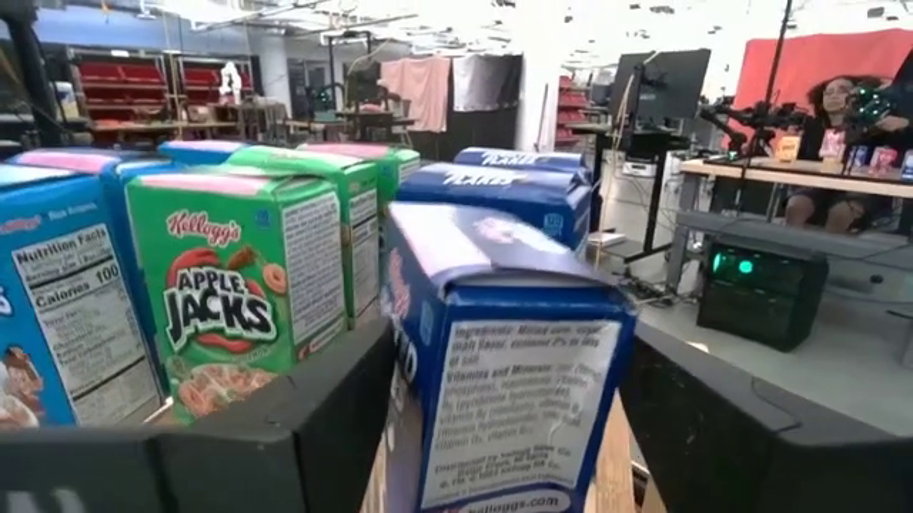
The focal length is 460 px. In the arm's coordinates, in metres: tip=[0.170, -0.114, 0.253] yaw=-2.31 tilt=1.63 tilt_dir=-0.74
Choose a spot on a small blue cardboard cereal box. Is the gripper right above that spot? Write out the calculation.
Small blue cardboard cereal box: pixel (500, 355)
Spot straight below the gripper: (504, 337)
Gap right in the image ≈ -0.003 m
Gap up in the image ≈ -0.027 m
Image right, in the arm's axes = (cos(yaw), sin(yaw)) = (cos(-2.31), sin(-2.31)) = (-0.674, -0.739)
Image up, in the arm's axes = (-sin(yaw), cos(yaw)) = (0.739, -0.674)
Move = gap right × image right + gap up × image up = -0.003 × (-0.674, -0.739) + (-0.027) × (0.739, -0.674) = (-0.018, 0.020) m
Goal = tip + move = (0.170, -0.114) + (-0.018, 0.020) = (0.152, -0.094) m
Distance to move = √((-0.018)² + 0.020²) = 0.027 m
Lined up (within 0.02 m)? 0.027 ≥ 0.02, so no
